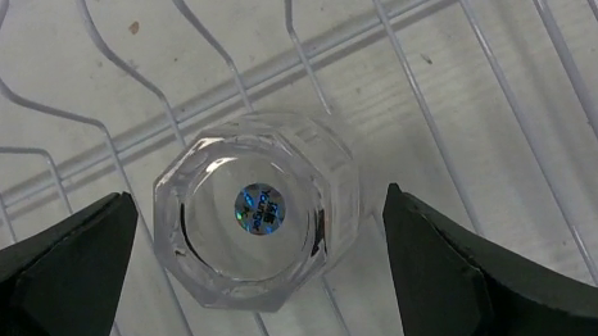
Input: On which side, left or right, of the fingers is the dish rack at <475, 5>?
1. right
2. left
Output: 1
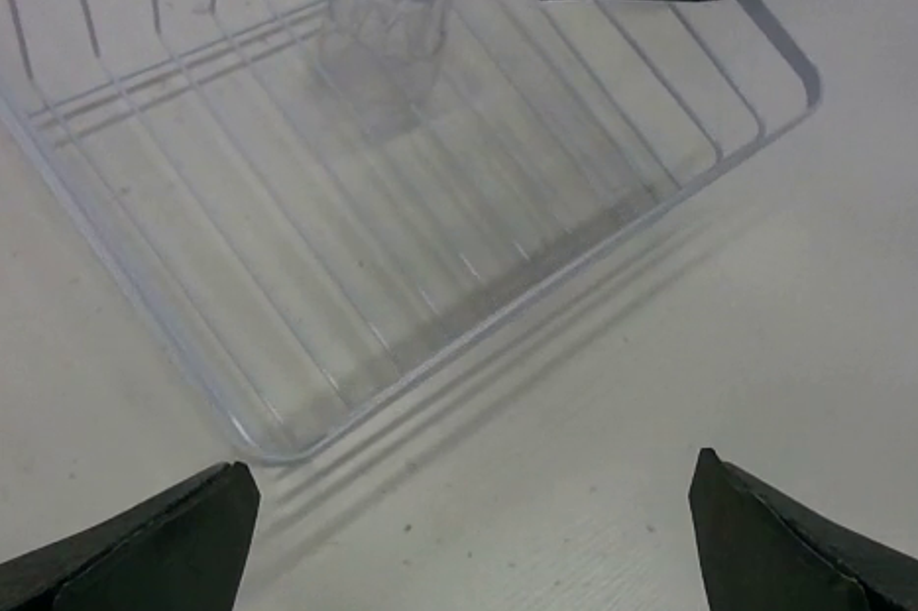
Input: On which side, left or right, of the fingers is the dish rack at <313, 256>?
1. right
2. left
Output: 2
